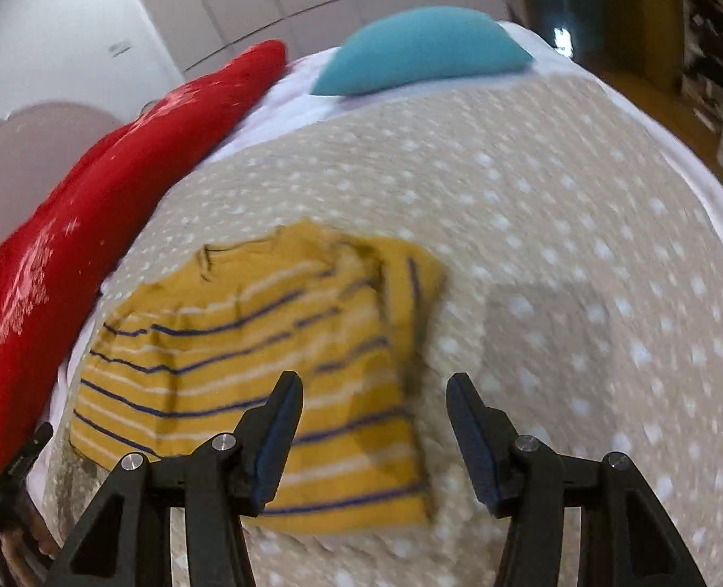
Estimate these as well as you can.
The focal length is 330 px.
[request] Please tell me the depth of the spot at pixel (x=340, y=550) as seen from the camera.
[reply] The spot at pixel (x=340, y=550) sits about 157 mm away.
[request] In this image, which is closer: the spot at pixel (x=410, y=230) or the spot at pixel (x=502, y=269)?
[reply] Closer: the spot at pixel (x=502, y=269)
[request] How far does the camera sit from the spot at pixel (x=596, y=120)?
[reply] Somewhere near 306 mm.
[request] Does the spot at pixel (x=226, y=293) or the spot at pixel (x=584, y=243) sit farther from the camera?
[reply] The spot at pixel (x=226, y=293) is the more distant one.
[request] Measure how far the spot at pixel (x=584, y=243) and the spot at pixel (x=596, y=120) are from each other.
[reply] Roughly 241 mm in a straight line.
